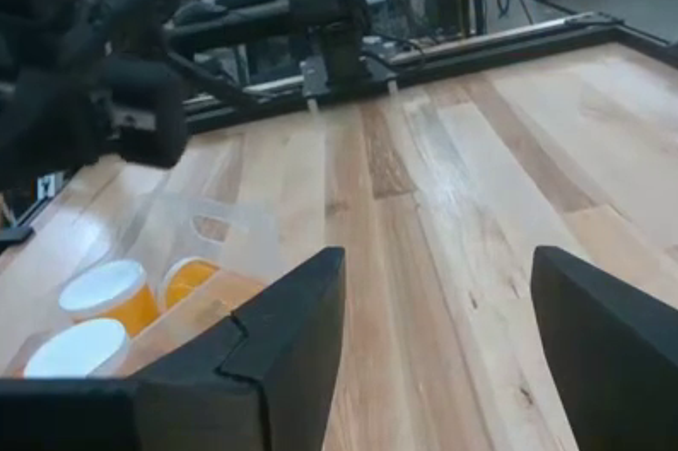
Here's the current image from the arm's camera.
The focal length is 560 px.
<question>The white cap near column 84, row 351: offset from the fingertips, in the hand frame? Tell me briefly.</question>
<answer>Head 6 inches to the left, 4 inches down and 4 inches forward.</answer>
